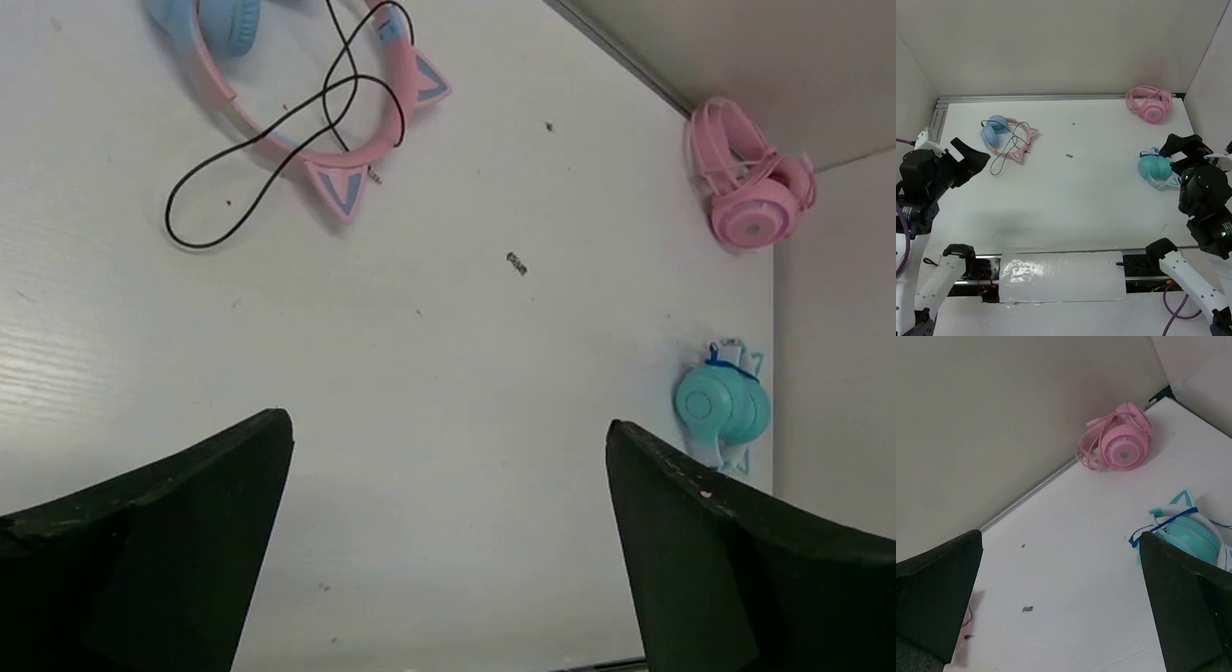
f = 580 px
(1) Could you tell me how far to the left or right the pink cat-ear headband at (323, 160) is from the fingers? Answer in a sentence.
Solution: I'd say 10.2 centimetres left.
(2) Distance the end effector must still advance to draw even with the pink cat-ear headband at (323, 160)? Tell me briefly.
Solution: 29.4 centimetres or so.
